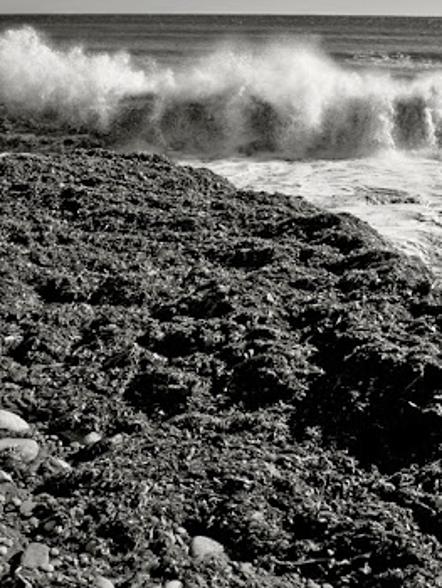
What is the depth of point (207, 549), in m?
2.482
